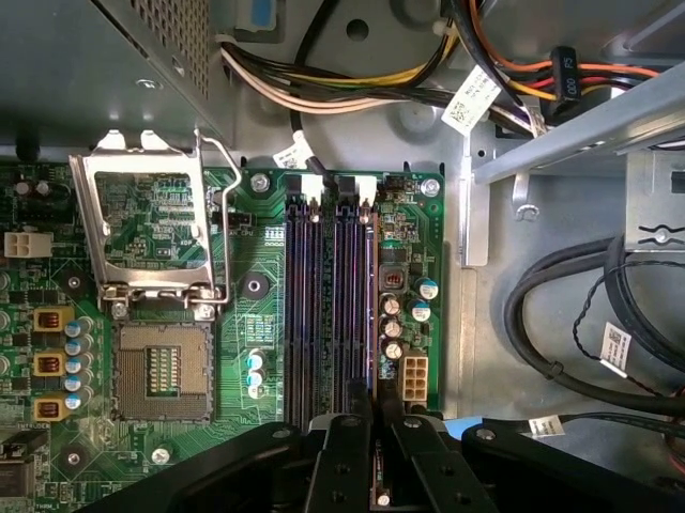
Between the point at column 287, row 121 and the point at column 657, row 98, which is nearer the lens? Return JSON.

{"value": "point at column 657, row 98"}

depth from camera for the point at column 503, row 245
(Unit: cm) No need to be exact. Return JSON.

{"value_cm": 20}

What distance separates the point at column 491, row 90 from the camera (cm)? No need to be exact. Return JSON.

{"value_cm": 15}

How far does the point at column 284, row 27 sit from the point at column 287, row 121 (cm)? No need to be exact. Return JSON.

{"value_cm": 4}

What's the camera depth reading for the point at column 305, row 394 (cm)? No need to be exact. Return JSON.

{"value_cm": 18}

